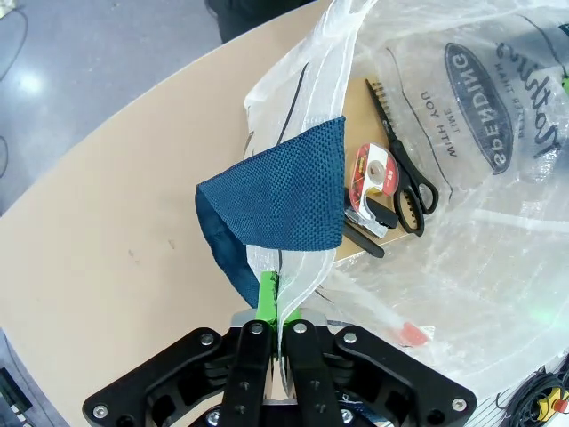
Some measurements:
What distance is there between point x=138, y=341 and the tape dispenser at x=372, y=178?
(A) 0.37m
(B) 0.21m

A

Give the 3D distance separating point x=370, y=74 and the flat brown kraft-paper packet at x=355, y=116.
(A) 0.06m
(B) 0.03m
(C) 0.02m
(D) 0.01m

A

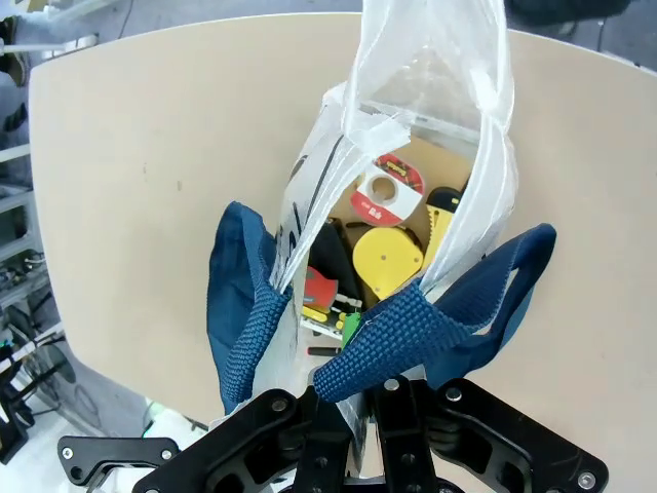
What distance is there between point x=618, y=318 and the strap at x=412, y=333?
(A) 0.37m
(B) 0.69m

A

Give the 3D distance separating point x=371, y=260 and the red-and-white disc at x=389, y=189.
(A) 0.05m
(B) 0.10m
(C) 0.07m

C

